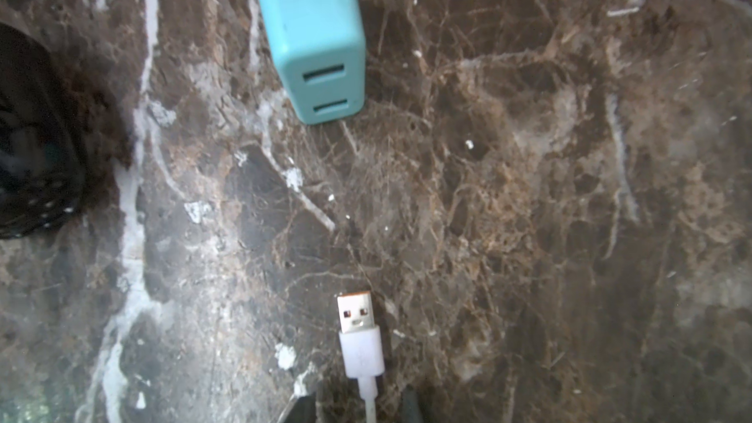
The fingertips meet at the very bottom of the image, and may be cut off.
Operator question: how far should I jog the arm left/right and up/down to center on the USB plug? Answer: left by 0.1 cm; up by 1.7 cm
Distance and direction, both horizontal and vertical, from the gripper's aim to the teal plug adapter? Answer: left by 1.2 cm; up by 9.7 cm
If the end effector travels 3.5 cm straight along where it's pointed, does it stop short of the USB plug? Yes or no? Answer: no
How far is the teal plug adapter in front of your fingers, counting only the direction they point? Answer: 2.8 cm
